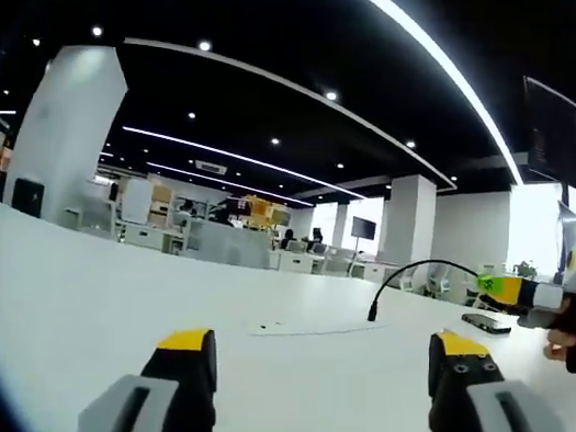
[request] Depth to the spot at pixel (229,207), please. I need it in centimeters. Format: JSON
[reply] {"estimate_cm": 509.5}
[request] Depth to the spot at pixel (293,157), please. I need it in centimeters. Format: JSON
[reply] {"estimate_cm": 524.0}
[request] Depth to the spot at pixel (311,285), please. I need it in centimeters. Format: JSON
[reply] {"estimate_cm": 77.4}
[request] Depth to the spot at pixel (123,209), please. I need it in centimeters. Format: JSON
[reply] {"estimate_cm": 178.8}
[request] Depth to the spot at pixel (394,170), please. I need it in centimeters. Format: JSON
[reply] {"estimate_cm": 468.4}
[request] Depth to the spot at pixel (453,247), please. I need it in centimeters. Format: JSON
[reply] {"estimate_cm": 414.0}
